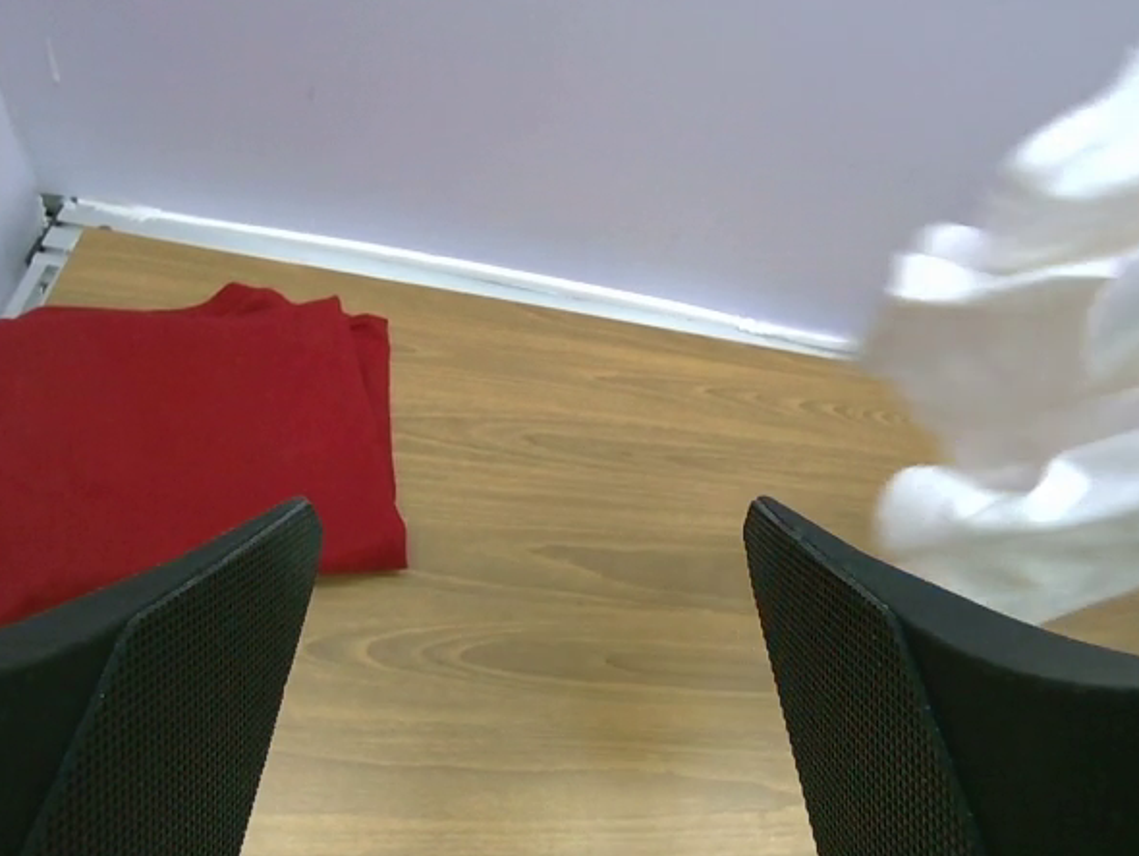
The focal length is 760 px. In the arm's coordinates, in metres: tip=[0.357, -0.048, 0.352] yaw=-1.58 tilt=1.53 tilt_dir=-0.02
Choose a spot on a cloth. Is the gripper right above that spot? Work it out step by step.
Cloth: at (111, 439)
Going straight down, the gripper lands at: (383, 821)
Offset right in the picture: about -0.196 m
Offset up in the picture: about 0.199 m
Picture right, in the arm's axes = (cos(yaw), sin(yaw)) = (cos(-1.58), sin(-1.58)) = (-0.009, -1.000)
Picture up, in the arm's axes = (-sin(yaw), cos(yaw)) = (1.000, -0.009)
Move = offset right * picture right + offset up * picture up = -0.196 * (-0.009, -1.000) + 0.199 * (1.000, -0.009) = (0.201, 0.194) m
New position = tip + move = (0.357, -0.048) + (0.201, 0.194) = (0.558, 0.146) m
Length of the move = sqrt(0.201^2 + 0.194^2) = 0.279 m
Lined up (within 0.02 m)? 0.279 >= 0.02, so no
